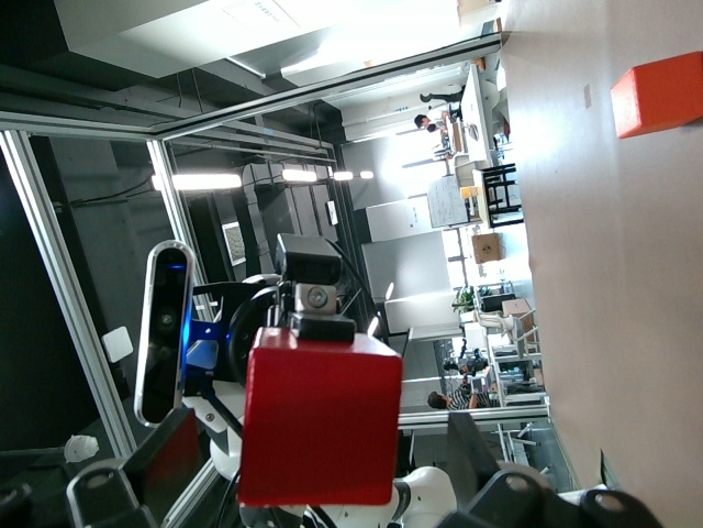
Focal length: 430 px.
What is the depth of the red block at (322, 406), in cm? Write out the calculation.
Real size ≈ 6.0 cm
Opposite edges: (315, 504), (327, 342)
Size in pixels = √((327 - 315)² + (504 - 342)²) = 162 px
Depth = focal length · real size / size in pixels = 430 · 6.0 / 162 = 15.9 cm
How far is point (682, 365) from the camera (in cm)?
43.2
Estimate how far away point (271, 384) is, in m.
0.151
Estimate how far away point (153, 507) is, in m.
0.115
